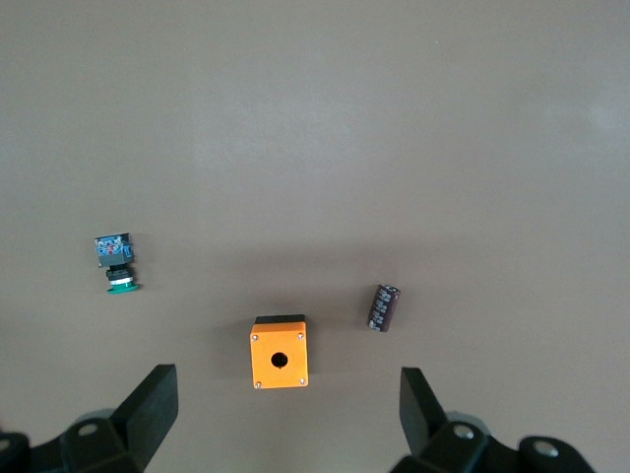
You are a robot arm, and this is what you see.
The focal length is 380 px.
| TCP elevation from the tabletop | 37.7cm |
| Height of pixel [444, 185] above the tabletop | 0.0cm |
